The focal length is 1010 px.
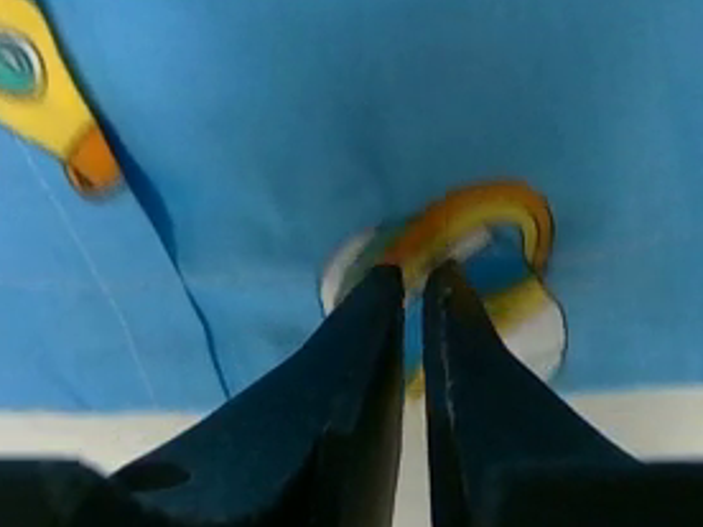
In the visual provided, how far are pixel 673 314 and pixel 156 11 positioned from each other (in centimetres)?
8.4

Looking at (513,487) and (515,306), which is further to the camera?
(515,306)

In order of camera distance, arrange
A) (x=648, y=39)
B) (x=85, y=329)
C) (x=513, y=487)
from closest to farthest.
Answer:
(x=513, y=487)
(x=648, y=39)
(x=85, y=329)

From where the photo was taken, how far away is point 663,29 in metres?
0.117

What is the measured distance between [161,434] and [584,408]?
80mm

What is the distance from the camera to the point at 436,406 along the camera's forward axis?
0.092 metres

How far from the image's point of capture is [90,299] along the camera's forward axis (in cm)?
17.5

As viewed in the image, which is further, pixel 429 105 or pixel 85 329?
pixel 85 329

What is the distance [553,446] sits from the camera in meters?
0.081

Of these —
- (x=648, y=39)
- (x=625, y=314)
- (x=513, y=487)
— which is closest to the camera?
(x=513, y=487)

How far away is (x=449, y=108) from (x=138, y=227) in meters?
0.056

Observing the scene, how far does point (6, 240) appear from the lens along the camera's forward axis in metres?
0.172

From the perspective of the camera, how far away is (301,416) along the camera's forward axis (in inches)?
3.58

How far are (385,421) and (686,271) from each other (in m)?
0.064

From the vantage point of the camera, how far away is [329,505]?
67 mm

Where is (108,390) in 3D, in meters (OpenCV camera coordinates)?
(-0.043, 0.023, 0.190)

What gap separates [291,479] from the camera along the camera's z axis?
0.074 m

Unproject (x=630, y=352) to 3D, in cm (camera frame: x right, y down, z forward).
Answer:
(4.2, 1.3, 15.1)

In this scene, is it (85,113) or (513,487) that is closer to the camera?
(513,487)

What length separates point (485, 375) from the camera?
99mm

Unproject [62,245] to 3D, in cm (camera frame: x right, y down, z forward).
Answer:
(-4.6, -0.3, 16.9)

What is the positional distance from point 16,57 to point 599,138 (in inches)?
3.24

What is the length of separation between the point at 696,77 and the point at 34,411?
140 mm
